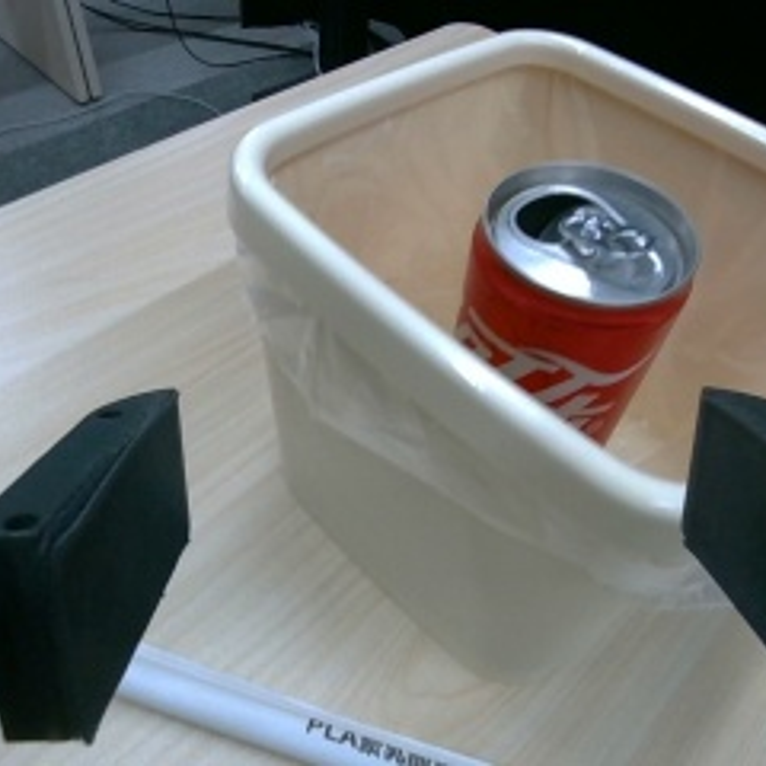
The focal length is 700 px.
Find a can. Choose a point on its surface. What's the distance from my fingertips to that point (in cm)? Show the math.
Where the fingertips would meet: pixel (445, 429), depth ≈ 11.4 cm
Can: pixel (585, 250), depth ≈ 16.6 cm
Ahead = object depth − fingertip depth = 16.6 − 11.4 = 5.2 cm
Right of the fingertips ≈ 3.8 cm
Down from the fingertips ≈ -3.9 cm
Total distance = √(ahead² + right² + down²) = √(5.2² + 3.8² + (-3.9)²) = 7.5 cm
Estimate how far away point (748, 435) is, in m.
0.085
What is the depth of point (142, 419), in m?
0.088
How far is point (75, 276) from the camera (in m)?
0.361
